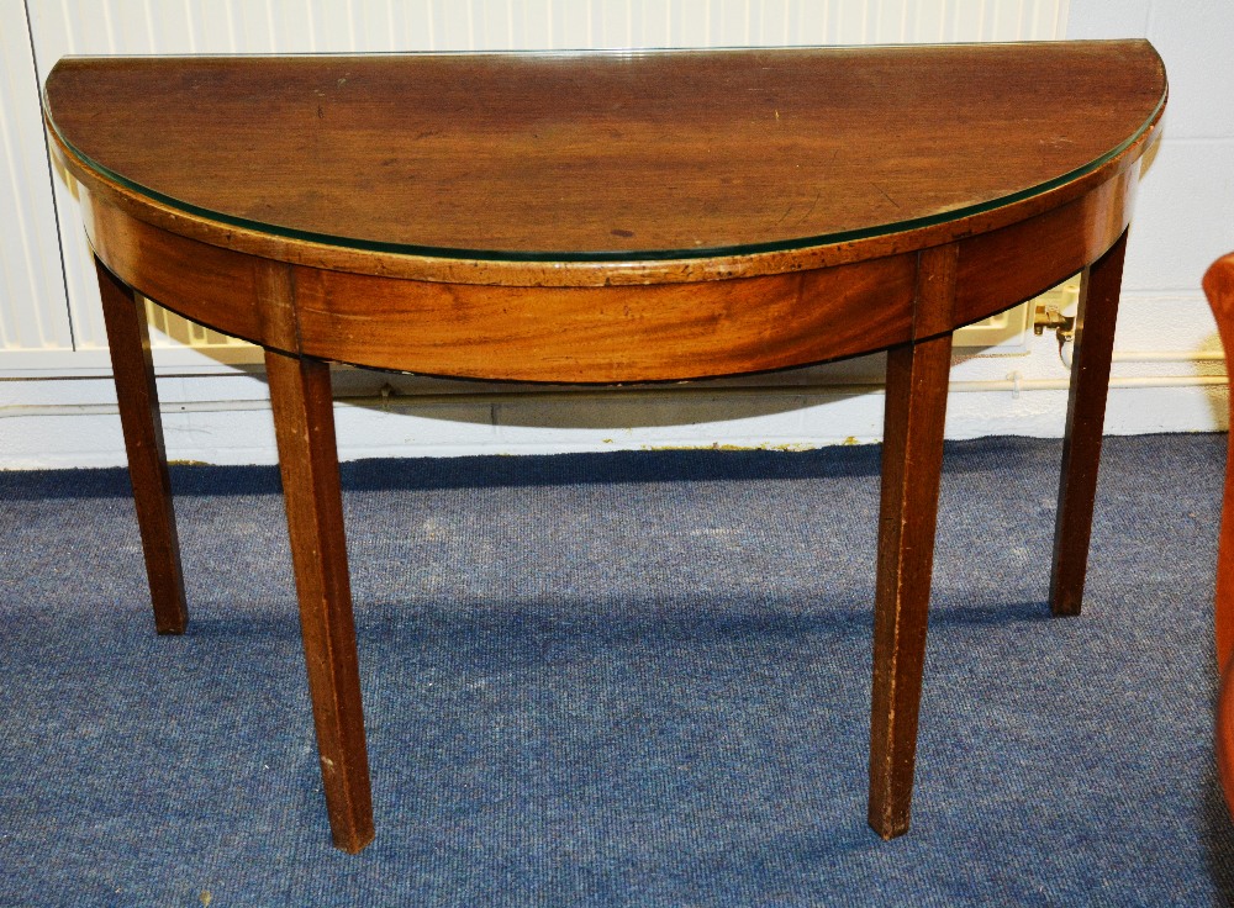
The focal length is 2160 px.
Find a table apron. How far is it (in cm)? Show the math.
Pixel: (607, 317)
Opposite edges: (126, 280), (1118, 236)
Size in the image = sqrt((1118 - 126)**2 + (280 - 236)**2) = 993 px
Physical size ~ 122.0 cm
Depth = focal length * physical size / size in the image = 2160 * 122.0 / 993 = 265.4 cm
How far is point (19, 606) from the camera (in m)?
3.803
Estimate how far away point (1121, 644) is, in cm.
364.7
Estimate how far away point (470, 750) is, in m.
3.375
